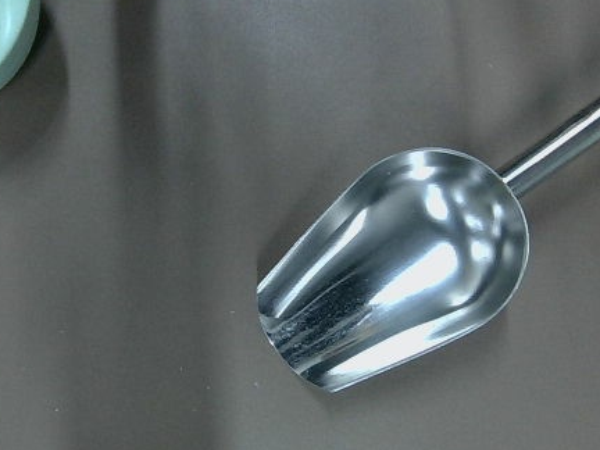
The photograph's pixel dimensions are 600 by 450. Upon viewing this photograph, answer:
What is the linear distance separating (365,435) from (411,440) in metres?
0.03

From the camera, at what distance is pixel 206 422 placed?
352 millimetres

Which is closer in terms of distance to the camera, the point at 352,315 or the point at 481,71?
the point at 352,315

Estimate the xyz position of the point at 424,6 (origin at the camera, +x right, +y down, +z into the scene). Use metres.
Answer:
(0.071, -0.125, 0.379)

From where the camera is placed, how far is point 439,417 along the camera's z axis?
1.157ft

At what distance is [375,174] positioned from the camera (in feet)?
1.09

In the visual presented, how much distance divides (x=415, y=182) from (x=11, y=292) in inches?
9.23

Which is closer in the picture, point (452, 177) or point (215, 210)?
point (452, 177)

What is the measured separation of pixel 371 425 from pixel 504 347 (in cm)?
8.5

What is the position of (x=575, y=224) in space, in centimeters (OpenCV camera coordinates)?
(15.3, 0.0, 36.5)

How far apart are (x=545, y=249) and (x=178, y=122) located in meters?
0.22

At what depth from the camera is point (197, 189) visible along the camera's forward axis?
1.205ft

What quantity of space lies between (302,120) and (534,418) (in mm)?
210

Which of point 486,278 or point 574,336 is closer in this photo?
point 486,278

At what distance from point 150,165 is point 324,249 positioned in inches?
4.44

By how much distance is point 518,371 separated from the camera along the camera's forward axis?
14.00 inches

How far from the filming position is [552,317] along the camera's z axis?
0.36 m

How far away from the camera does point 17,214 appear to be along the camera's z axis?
14.39 inches

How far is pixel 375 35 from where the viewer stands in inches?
14.84

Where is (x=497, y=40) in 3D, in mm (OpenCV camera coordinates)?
(112, -104, 376)

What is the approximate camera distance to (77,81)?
1.228 ft
